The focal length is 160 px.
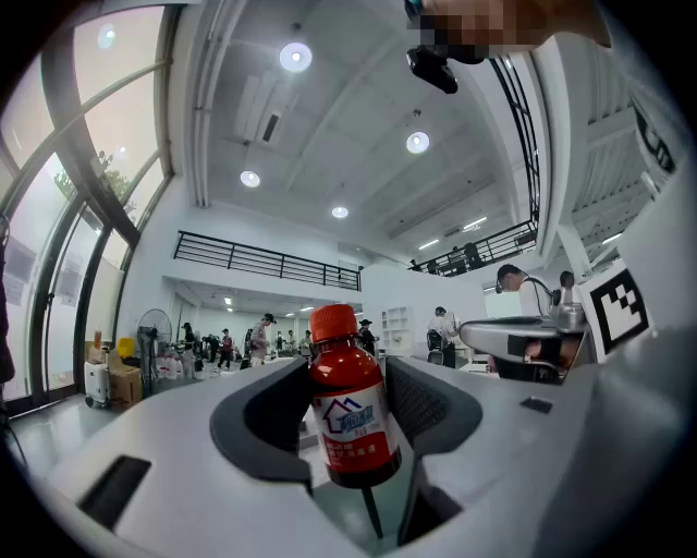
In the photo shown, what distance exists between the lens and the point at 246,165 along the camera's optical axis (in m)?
3.994

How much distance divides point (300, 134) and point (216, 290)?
5.425m

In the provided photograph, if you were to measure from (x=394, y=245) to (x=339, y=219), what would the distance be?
372.2 centimetres

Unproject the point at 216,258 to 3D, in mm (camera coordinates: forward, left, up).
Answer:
(3893, 3671, 560)

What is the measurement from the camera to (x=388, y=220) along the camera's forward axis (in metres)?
7.489

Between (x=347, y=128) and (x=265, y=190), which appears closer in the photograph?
(x=347, y=128)

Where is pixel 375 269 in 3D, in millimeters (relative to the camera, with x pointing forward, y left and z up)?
(6045, -1034, 336)

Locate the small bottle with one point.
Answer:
[349, 420]

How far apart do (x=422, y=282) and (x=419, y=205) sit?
13.452 ft

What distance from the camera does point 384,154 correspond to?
4483mm

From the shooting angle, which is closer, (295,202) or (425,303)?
(425,303)

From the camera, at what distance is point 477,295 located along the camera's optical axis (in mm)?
3396

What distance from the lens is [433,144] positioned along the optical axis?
404.5 centimetres

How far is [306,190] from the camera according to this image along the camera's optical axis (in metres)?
5.643

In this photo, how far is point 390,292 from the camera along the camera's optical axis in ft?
17.096

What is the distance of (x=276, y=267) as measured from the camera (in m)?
4.969

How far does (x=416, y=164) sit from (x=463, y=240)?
5.449 m
